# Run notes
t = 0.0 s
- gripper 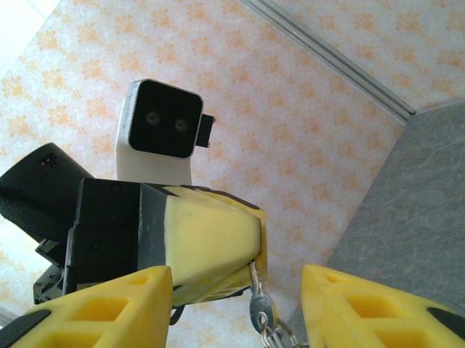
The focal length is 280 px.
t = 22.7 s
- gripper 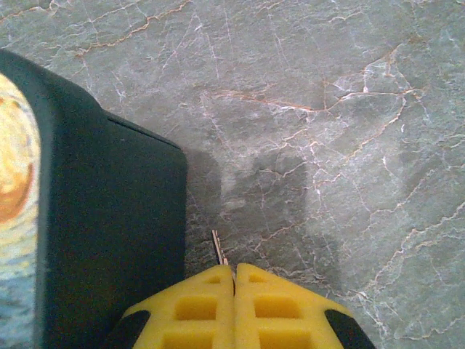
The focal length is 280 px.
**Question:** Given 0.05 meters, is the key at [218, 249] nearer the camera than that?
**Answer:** nope

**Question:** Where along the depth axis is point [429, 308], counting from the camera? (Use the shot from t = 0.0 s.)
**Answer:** 0.064 meters

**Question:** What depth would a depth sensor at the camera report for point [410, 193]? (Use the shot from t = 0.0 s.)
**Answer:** 0.619 meters

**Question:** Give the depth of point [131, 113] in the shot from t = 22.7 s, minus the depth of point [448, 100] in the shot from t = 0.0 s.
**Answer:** -0.584 meters

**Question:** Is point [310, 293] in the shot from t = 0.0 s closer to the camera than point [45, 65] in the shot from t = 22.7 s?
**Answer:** yep

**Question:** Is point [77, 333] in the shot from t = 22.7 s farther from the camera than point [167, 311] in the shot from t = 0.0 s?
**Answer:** nope

